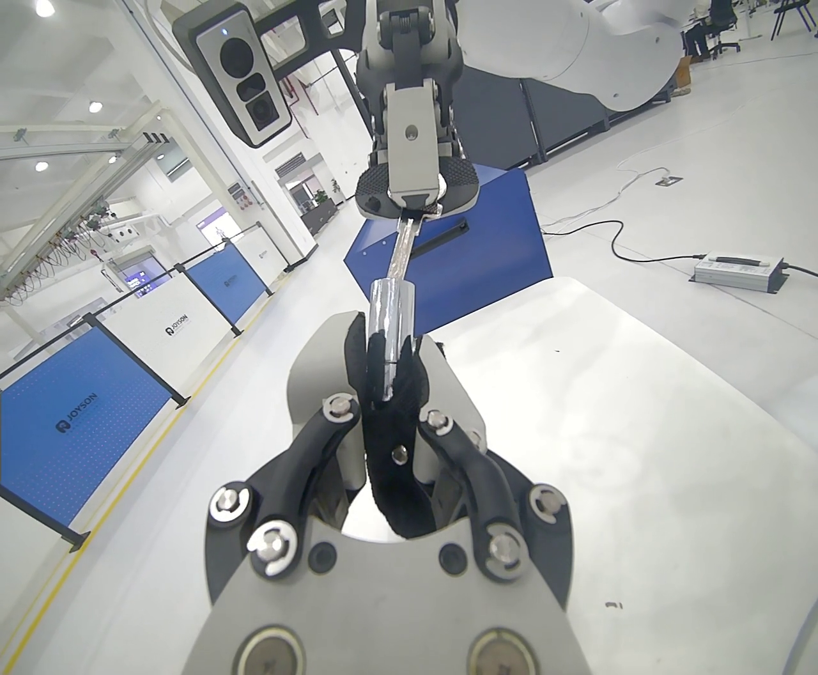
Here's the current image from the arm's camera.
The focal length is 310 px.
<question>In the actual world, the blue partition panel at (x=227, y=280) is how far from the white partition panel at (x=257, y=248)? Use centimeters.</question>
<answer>130.4 cm</answer>
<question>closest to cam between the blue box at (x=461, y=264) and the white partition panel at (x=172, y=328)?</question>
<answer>the blue box</answer>
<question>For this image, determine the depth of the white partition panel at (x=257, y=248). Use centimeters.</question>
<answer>556.5 cm</answer>
